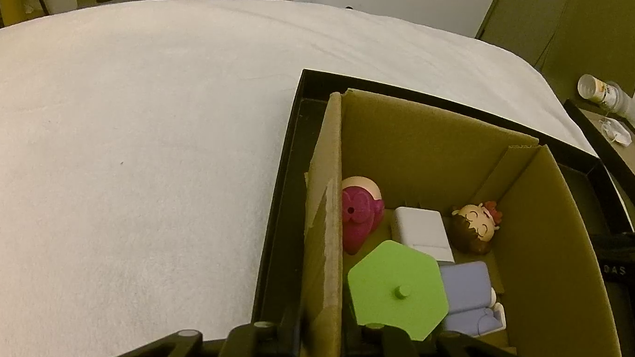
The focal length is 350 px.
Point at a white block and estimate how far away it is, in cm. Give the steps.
Location: (418, 228)
Endpoints: (393, 213), (448, 243)
Apparent size = √((448 − 393)² + (243 − 213)²) = 63 px
True size ≈ 4.4 cm
Distance = focal length × true size / apparent size = 350 × 4.4 / 63 = 24.4 cm
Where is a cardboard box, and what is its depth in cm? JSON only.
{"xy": [426, 156], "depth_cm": 22.1}
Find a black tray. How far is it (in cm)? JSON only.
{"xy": [586, 175], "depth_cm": 37.8}
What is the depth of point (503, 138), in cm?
20.4
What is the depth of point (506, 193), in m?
0.24
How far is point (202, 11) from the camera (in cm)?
42.1
